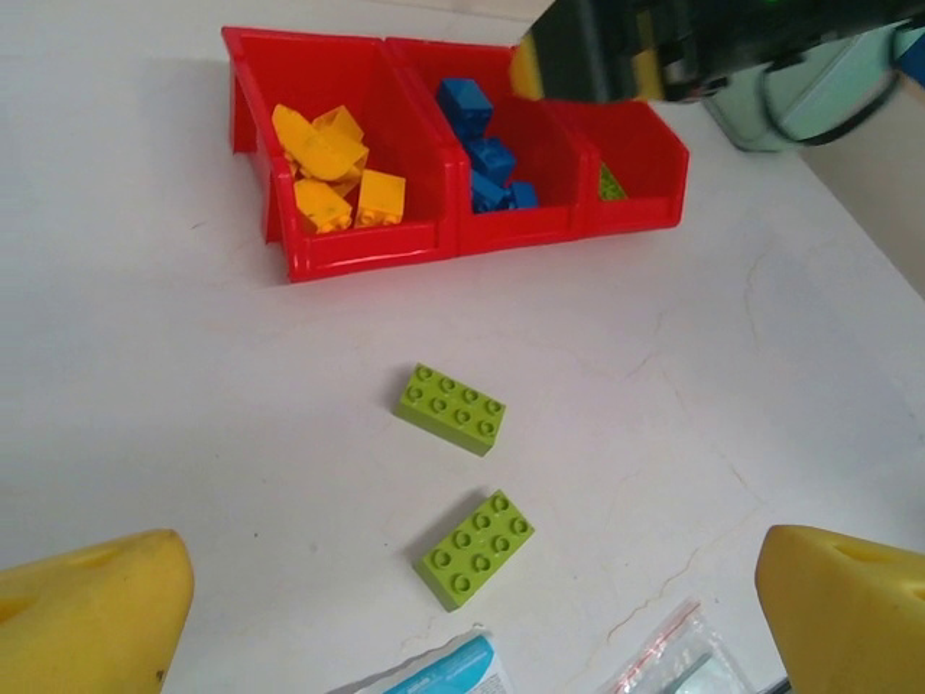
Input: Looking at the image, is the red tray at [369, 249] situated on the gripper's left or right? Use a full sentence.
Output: To grasp the red tray at [369, 249], the jaws have to slide left.
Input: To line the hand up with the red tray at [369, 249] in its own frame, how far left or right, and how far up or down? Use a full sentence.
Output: The in-plane displacement from the gripper axis to the red tray at [369, 249] amounts to 6.5 cm left and 3.2 cm down.
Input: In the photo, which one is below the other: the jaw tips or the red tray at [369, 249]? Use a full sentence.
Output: The jaw tips appear below the red tray at [369, 249] in the photo.
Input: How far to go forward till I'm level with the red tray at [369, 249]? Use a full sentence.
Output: Counting only the direction the gripper points, the red tray at [369, 249] is ahead of the jaw tips by 29.3 cm.
